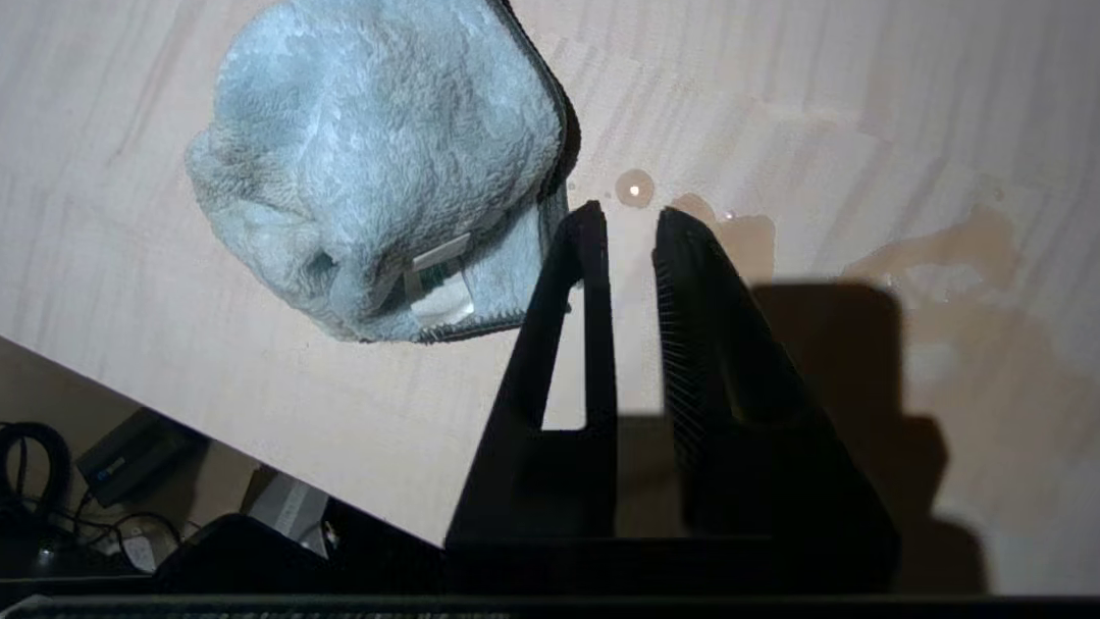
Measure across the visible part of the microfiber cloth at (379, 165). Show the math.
True span ≈ 13.4 cm
Opposite edges: (212, 225), (564, 100)
Apparent span = √((564 − 212)² + (225 − 100)²) = 374 px
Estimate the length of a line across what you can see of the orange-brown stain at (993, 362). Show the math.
True span ≈ 10.1 cm
Opposite edges: (933, 233), (1056, 498)
Apparent span = √((1056 − 933)² + (498 − 233)²) = 292 px
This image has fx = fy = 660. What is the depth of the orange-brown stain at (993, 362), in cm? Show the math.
Distance = focal length × true span / apparent span = 660 × 10.1 / 292 = 22.8 cm
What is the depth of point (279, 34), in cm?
19.9
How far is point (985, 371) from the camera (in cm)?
23.1
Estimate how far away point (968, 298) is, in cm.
23.2
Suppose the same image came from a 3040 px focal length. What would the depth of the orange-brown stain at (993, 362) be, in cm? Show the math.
Distance = focal length × true span / apparent span = 3040 × 10.1 / 292 = 105.2 cm
